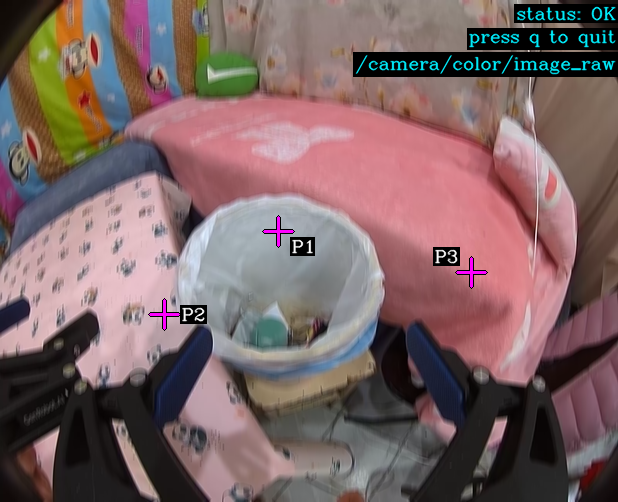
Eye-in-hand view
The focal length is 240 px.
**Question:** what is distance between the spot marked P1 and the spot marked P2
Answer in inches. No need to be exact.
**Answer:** 9

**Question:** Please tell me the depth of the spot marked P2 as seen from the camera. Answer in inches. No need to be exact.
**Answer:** 9

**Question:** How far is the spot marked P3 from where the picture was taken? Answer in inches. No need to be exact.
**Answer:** 11

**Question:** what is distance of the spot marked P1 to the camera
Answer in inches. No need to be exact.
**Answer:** 16

